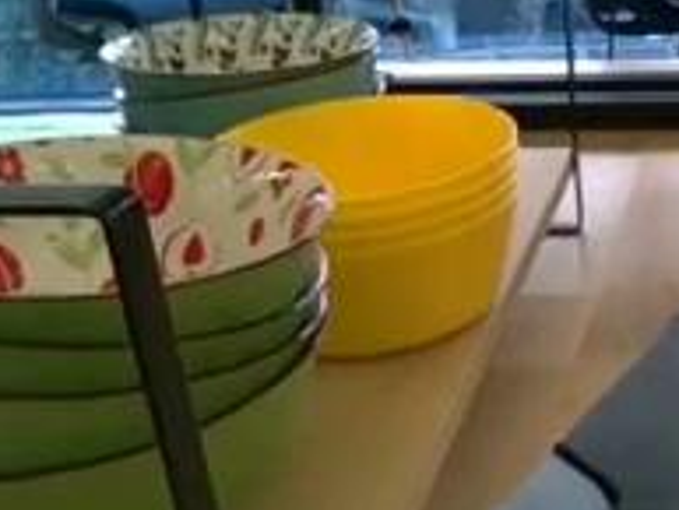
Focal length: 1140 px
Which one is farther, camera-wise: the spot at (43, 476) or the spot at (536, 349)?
The spot at (536, 349) is further.

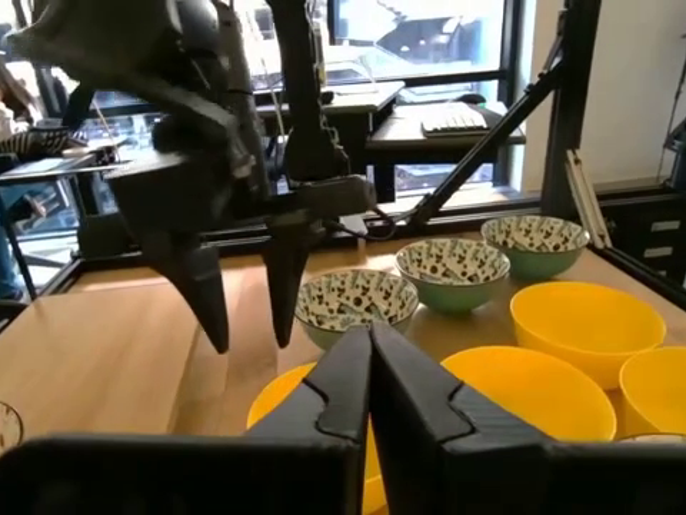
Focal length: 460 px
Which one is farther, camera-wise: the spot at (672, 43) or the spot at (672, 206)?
The spot at (672, 43) is further.

